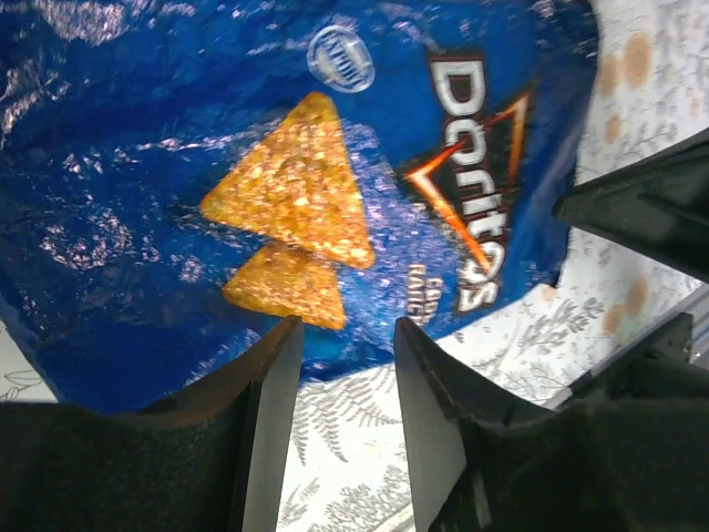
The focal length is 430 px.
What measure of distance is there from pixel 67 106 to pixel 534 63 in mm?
220

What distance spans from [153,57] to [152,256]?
0.066 meters

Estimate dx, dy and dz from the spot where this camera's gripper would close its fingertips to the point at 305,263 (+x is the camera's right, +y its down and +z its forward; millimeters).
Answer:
(-18, -22, 31)

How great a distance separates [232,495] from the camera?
0.066 m

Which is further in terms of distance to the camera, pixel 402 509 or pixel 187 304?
pixel 402 509

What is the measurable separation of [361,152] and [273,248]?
2.13 inches

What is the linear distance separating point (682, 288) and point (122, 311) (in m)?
0.517

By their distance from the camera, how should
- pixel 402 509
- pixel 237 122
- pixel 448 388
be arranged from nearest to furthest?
1. pixel 448 388
2. pixel 237 122
3. pixel 402 509

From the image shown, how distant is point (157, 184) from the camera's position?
144 millimetres

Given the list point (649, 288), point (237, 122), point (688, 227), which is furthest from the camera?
point (649, 288)

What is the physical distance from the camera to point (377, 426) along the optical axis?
0.845 feet

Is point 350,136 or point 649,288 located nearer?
point 350,136

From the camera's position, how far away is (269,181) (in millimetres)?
163

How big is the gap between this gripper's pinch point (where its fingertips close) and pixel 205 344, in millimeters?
54

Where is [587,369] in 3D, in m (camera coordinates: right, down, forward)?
(0.202, 0.086, 0.374)

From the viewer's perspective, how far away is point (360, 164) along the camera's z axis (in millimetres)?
179

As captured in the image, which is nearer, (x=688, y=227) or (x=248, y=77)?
(x=248, y=77)

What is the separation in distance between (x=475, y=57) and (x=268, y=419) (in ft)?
0.650

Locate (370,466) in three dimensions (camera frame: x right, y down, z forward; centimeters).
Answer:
(0.8, 11.8, 26.1)

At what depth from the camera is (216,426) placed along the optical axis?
6.0 cm

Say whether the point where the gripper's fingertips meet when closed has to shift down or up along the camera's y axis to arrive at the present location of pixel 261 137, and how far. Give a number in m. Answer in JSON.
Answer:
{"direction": "up", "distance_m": 0.068}

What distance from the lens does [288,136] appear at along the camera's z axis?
16.2 cm

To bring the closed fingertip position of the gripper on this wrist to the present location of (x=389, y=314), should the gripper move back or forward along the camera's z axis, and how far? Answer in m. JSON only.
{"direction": "forward", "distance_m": 0.057}

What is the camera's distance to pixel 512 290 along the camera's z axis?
250 mm

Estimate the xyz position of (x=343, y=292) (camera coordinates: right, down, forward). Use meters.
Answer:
(-0.006, 0.009, 0.191)

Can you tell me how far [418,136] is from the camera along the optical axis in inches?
7.62

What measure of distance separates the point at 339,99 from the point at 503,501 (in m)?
0.156
